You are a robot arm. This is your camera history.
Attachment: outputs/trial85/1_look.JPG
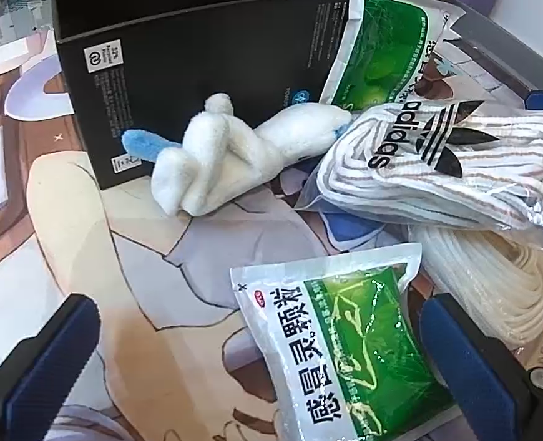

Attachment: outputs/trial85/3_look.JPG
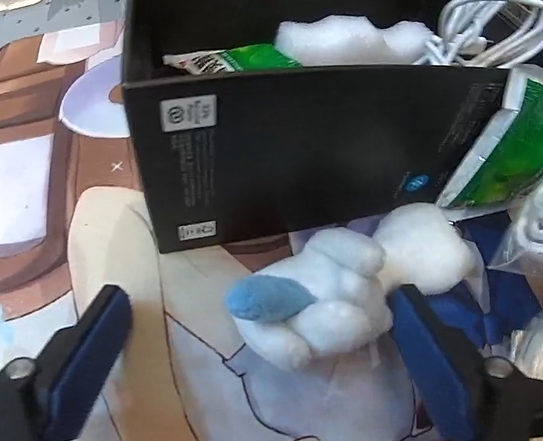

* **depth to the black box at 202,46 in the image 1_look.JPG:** 13 cm.
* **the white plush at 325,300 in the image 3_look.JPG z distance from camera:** 10 cm.
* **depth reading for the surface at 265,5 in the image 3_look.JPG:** 18 cm.
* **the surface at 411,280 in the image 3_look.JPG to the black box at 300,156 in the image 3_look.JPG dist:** 6 cm.
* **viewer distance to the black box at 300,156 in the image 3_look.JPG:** 11 cm.
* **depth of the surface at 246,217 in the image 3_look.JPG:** 13 cm.
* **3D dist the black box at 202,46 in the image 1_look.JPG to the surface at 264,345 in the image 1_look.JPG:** 11 cm.
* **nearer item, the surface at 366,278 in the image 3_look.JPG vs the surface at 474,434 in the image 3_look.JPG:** The surface at 474,434 in the image 3_look.JPG.
